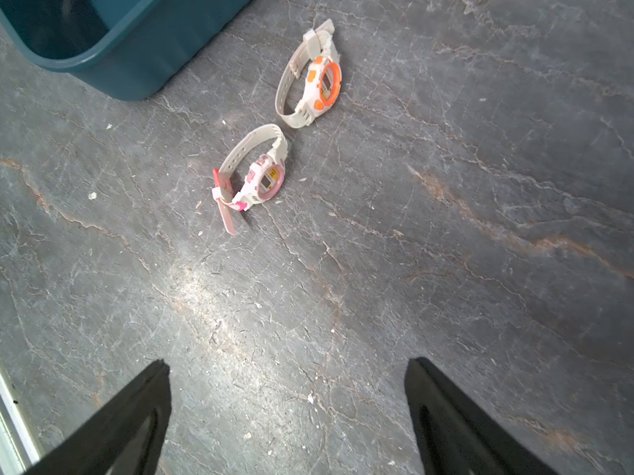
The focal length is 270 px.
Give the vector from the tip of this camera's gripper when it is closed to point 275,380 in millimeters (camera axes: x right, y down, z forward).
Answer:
(-21, 50, 100)

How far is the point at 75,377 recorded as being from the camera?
20.3cm

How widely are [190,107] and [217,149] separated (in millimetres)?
44

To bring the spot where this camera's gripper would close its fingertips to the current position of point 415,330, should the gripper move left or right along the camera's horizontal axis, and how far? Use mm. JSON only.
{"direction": "right", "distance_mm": 76}

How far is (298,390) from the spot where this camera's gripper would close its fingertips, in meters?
0.113

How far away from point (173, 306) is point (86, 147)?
0.157m

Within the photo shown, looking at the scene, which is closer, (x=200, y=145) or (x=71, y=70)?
(x=71, y=70)

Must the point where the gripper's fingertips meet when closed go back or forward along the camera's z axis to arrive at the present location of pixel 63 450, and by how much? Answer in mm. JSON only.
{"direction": "back", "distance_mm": 42}

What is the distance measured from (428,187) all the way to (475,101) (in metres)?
0.065

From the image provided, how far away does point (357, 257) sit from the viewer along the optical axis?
0.647ft

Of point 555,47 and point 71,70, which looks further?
point 555,47

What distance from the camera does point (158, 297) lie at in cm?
20.3

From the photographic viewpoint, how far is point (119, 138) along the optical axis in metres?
0.212

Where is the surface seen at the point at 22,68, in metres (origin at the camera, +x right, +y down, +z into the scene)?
(-0.287, -0.153, 0.221)

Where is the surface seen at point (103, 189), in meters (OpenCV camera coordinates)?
(-0.187, -0.039, 0.210)

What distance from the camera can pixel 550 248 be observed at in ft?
0.633

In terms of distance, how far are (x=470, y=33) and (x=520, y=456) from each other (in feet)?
0.776

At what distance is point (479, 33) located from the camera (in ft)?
0.660

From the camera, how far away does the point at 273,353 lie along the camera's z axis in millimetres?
197

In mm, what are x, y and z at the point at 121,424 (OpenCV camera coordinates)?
(-51, 45, 64)

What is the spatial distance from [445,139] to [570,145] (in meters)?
0.076

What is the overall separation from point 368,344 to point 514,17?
0.238 m

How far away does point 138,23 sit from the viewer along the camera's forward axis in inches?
5.89

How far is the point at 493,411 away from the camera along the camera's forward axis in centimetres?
19.0

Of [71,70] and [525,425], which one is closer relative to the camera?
[71,70]
